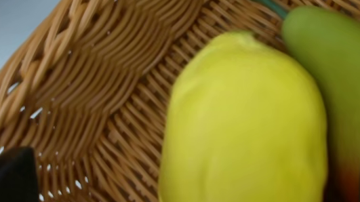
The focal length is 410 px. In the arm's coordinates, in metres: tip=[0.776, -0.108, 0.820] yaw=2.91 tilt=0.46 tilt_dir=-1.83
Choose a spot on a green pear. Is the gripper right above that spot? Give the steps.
Green pear: at (351, 59)
Going straight down, the gripper lands at: (202, 161)
Gap right in the image ≈ 0.053 m
Gap up in the image ≈ 0.033 m
Image right, in the arm's axes = (cos(yaw), sin(yaw)) = (cos(2.91), sin(2.91)) = (-0.973, 0.230)
Image up, in the arm's axes = (-sin(yaw), cos(yaw)) = (-0.230, -0.973)
Move = gap right × image right + gap up × image up = 0.053 × (-0.973, 0.230) + 0.033 × (-0.230, -0.973) = (-0.059, -0.020) m
New position = tip + move = (0.776, -0.108) + (-0.059, -0.020) = (0.717, -0.128) m
Length of the move = √((-0.059)² + (-0.020)²) = 0.062 m
Lined up (within 0.02 m)? 0.062 ≥ 0.02, so no
